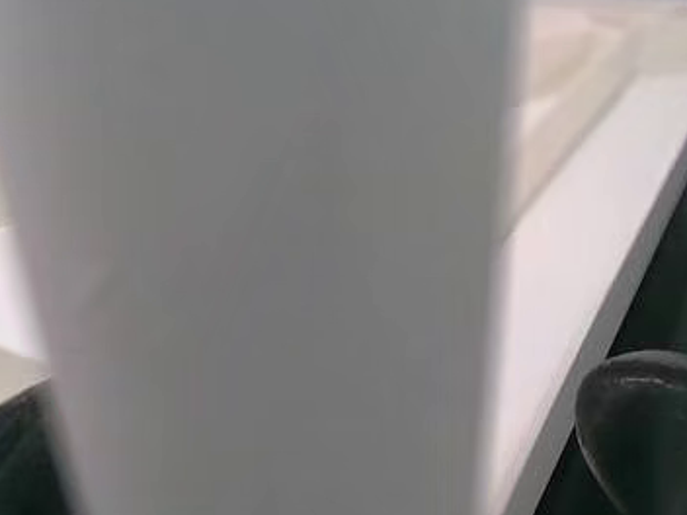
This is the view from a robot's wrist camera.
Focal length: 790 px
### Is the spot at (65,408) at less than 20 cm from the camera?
Yes

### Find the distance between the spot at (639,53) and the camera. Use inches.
About 15.8 in.

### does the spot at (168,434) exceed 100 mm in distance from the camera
No

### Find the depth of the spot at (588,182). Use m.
Estimated at 0.270 m.

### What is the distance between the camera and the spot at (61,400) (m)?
Close to 0.065 m.

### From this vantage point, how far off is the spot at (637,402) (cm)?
It's roughly 8.2 cm from the lens.

